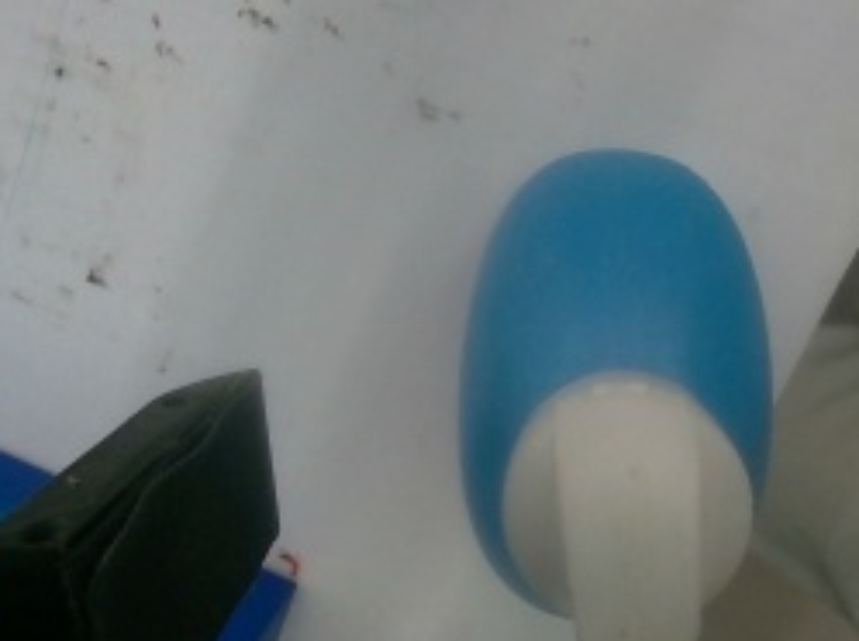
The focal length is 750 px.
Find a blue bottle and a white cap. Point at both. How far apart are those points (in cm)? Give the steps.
Blue bottle: pixel (619, 380), depth: about 10.2 cm
White cap: pixel (629, 494), depth: about 9.1 cm
Gap in the image plane: about 1.3 cm
Depth gap = 10.2 - 9.1 = 1.1 cm
Total distance = sqrt(gap in the image plane^2 + depth gap^2) = sqrt(1.3^2 + 1.1^2) = 1.7 cm
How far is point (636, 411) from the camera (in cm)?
9.7
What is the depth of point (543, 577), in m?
0.097
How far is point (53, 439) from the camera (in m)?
0.303
